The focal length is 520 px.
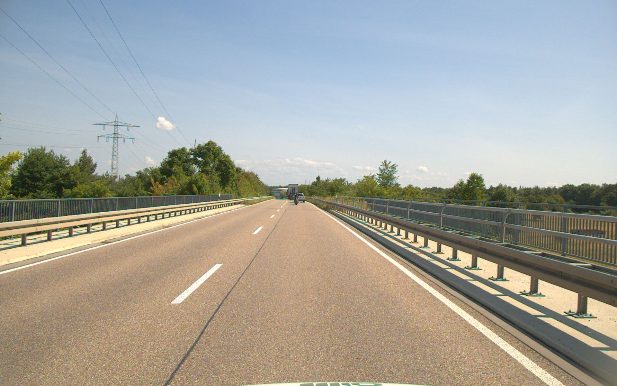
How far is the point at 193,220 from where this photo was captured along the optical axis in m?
26.1

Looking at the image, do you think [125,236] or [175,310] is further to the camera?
[125,236]

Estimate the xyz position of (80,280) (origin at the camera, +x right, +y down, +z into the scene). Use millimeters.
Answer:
(-3952, 1455, 8789)

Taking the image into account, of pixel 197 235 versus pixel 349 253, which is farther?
pixel 197 235

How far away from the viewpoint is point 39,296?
7422 millimetres

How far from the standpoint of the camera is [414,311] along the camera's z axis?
673 cm

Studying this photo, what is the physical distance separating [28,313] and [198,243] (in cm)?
850

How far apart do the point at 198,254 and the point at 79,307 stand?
568cm

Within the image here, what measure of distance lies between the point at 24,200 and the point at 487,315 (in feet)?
43.0

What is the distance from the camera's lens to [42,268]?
9983mm

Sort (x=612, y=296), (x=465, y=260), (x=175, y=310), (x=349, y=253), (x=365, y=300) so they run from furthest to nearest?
(x=349, y=253), (x=465, y=260), (x=365, y=300), (x=175, y=310), (x=612, y=296)

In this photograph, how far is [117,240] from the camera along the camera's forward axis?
1554 centimetres

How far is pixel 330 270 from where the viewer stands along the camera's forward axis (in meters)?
10.2

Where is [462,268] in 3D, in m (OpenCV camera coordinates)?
(2.90, 1.45, 10.08)

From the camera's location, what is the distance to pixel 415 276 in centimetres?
947

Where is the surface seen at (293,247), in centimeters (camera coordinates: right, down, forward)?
(-55, 149, 1405)

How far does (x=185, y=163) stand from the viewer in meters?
71.9

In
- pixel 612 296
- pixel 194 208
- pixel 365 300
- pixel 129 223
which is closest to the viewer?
pixel 612 296

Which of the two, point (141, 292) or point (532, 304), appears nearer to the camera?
point (532, 304)

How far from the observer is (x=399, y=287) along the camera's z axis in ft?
27.2

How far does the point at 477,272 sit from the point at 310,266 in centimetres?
324

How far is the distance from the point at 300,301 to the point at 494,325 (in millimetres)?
2586

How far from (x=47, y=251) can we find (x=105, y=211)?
5174mm
